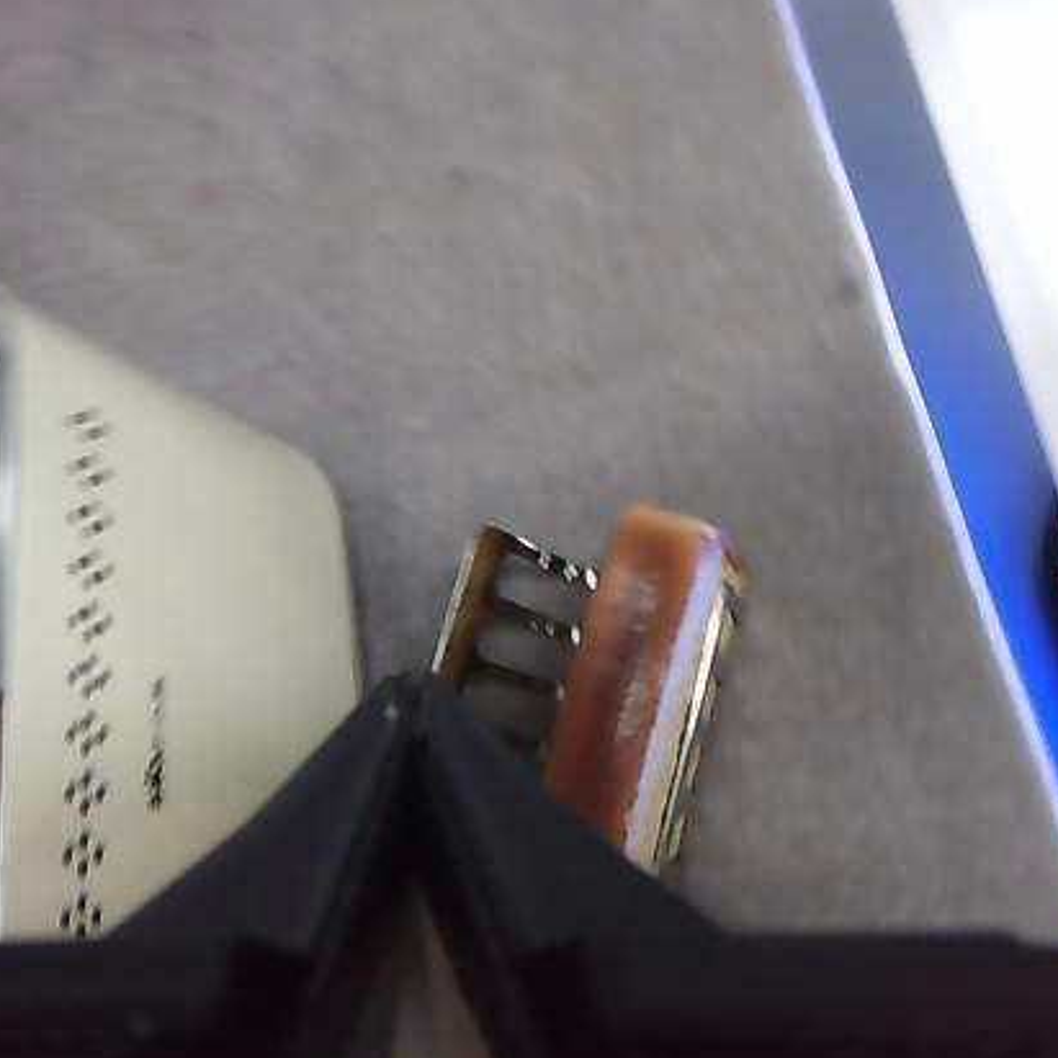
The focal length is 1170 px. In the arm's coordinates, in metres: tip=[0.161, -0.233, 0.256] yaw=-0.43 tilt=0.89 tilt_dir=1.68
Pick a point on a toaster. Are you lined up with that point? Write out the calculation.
Toaster: at (122, 631)
Going straight down, the gripper lands at: (912, 865)
Gap right in the image ≈ -0.153 m
Gap up in the image ≈ 0.055 m
Image right, in the arm's axes = (cos(yaw), sin(yaw)) = (cos(-0.43), sin(-0.43)) = (0.909, -0.417)
Image up, in the arm's axes = (-sin(yaw), cos(yaw)) = (0.417, 0.909)
Move = gap right × image right + gap up × image up = -0.153 × (0.909, -0.417) + 0.055 × (0.417, 0.909) = (-0.116, 0.114) m
New position = tip + move = (0.161, -0.233) + (-0.116, 0.114) = (0.045, -0.119) m
Distance to move = √((-0.116)² + 0.114²) = 0.163 m
Lined up (within 0.02 m)? 0.163 ≥ 0.02, so no
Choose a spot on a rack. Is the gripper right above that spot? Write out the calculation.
Rack: at (508, 631)
Going straight down, the gripper lands at: (912, 865)
Gap right in the image ≈ -0.102 m
Gap up in the image ≈ 0.071 m
Image right, in the arm's axes = (cos(yaw), sin(yaw)) = (cos(-0.43), sin(-0.43)) = (0.909, -0.417)
Image up, in the arm's axes = (-sin(yaw), cos(yaw)) = (0.417, 0.909)
Move = gap right × image right + gap up × image up = -0.102 × (0.909, -0.417) + 0.071 × (0.417, 0.909) = (-0.063, 0.107) m
New position = tip + move = (0.161, -0.233) + (-0.063, 0.107) = (0.098, -0.126) m
Distance to move = √((-0.063)² + 0.107²) = 0.124 m
Lined up (within 0.02 m)? 0.124 ≥ 0.02, so no
